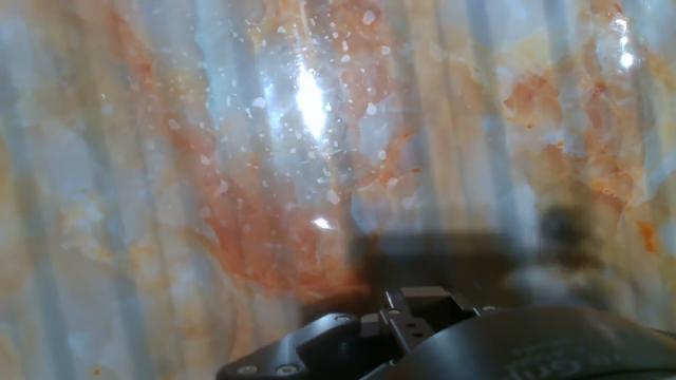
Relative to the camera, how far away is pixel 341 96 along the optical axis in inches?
10.90

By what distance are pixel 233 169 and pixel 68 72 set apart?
0.353 ft

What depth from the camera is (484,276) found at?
0.934 feet

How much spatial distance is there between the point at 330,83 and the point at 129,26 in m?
0.118

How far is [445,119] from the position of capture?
279 millimetres

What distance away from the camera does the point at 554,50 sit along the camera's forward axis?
279 mm

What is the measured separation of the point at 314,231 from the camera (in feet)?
0.919

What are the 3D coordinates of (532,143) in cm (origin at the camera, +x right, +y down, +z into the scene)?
(11.1, -2.9, 28.1)

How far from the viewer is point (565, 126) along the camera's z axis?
28.1 centimetres

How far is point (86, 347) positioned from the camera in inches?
11.02

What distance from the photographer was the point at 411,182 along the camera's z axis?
28.0cm

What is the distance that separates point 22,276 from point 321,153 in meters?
0.187

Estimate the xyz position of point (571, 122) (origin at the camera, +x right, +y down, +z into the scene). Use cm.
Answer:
(13.3, -4.1, 28.1)

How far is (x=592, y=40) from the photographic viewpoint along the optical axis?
0.916ft

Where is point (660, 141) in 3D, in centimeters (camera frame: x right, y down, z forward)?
(18.7, -3.0, 28.3)

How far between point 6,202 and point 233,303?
142 millimetres

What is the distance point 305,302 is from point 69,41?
0.659ft

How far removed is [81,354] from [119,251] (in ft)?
0.212
